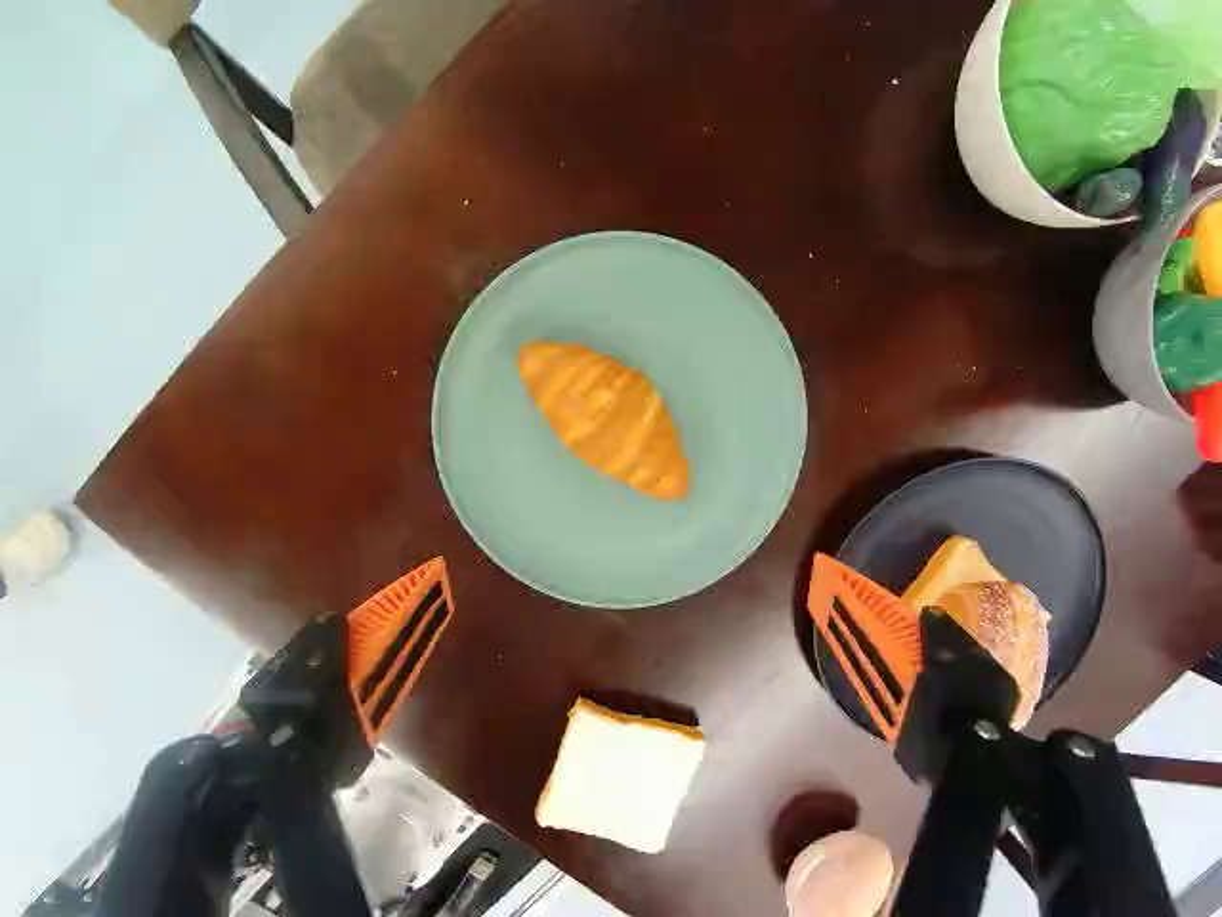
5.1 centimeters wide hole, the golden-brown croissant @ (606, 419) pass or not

no

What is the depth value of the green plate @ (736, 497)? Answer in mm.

It's roughly 341 millimeters from the lens.

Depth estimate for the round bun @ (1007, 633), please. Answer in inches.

Roughly 12.2 inches from the viewpoint.

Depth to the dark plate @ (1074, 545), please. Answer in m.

Somewhere near 0.372 meters.

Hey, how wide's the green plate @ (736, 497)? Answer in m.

I'd estimate 0.261 meters.

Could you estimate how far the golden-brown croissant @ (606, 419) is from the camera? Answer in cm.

Somewhere near 28.4 centimeters.

